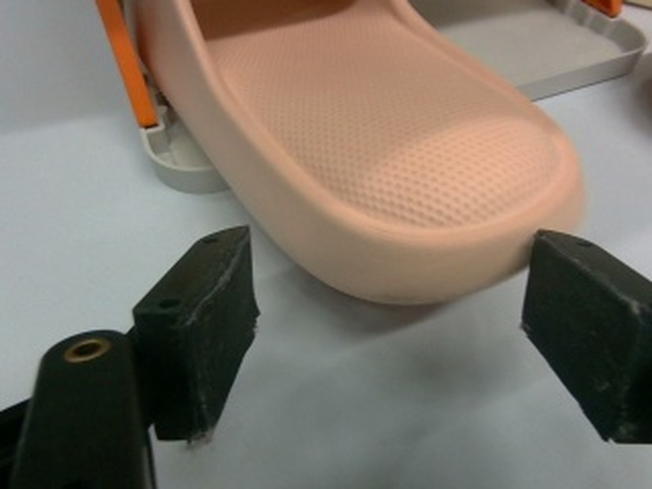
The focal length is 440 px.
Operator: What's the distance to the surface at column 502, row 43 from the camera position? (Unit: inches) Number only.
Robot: 9.0
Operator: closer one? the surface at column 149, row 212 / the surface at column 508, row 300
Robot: surface at column 508, row 300
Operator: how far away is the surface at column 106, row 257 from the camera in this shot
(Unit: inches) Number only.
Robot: 5.9
